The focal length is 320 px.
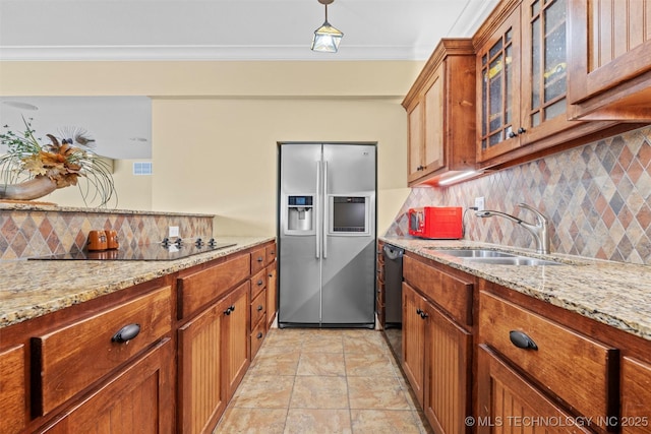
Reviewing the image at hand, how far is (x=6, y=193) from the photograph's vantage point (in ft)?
4.60

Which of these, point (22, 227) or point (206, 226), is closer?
point (22, 227)

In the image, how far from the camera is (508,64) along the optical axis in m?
1.70

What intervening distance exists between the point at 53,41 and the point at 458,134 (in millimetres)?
3662

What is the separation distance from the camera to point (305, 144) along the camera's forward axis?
3100mm

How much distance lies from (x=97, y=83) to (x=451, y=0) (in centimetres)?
328

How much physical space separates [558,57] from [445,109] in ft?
2.78

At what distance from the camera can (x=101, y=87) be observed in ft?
10.4

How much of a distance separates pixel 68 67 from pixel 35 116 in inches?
54.9

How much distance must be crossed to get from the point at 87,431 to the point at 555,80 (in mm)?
1880

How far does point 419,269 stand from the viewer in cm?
173

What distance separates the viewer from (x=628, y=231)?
1.26 metres

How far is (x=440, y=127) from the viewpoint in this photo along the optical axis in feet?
7.20

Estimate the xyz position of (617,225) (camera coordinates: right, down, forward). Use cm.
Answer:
(118, 3, 130)

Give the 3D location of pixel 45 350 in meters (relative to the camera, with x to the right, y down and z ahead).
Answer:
(-0.49, 0.23, 0.57)

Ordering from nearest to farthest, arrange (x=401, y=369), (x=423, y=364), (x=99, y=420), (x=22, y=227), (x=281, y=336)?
(x=99, y=420) < (x=22, y=227) < (x=423, y=364) < (x=401, y=369) < (x=281, y=336)

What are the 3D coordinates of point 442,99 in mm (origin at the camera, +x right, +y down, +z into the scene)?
(788, -791, 2158)

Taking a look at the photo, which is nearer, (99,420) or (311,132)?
(99,420)

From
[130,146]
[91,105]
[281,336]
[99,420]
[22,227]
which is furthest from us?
[130,146]

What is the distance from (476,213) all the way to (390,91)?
1836 mm

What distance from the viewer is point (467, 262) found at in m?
1.25

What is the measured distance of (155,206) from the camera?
10.7ft

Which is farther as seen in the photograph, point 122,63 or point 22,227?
point 122,63
